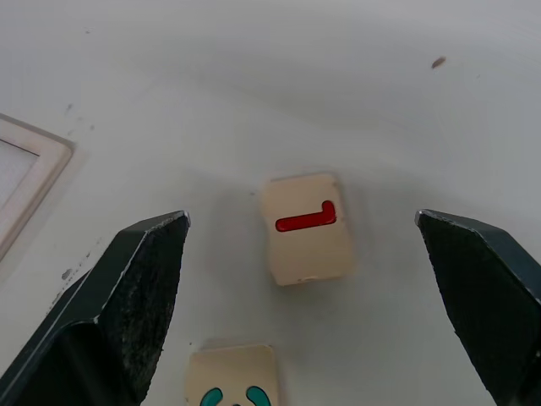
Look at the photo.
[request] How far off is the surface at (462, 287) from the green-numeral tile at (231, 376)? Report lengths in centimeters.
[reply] That's roughly 7.1 cm.
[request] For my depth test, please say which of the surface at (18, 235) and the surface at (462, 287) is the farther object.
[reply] The surface at (18, 235), I'd say.
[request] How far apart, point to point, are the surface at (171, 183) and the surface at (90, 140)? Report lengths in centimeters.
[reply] Close to 4.2 cm.
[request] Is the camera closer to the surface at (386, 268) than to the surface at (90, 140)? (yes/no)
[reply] yes
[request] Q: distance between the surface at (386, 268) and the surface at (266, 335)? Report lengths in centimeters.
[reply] Roughly 4.5 cm.
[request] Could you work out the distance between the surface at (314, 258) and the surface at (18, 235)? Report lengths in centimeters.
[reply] Close to 11.1 cm.
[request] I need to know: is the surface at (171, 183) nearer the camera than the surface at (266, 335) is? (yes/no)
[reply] no
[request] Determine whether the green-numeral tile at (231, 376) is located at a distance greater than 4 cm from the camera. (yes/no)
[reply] yes
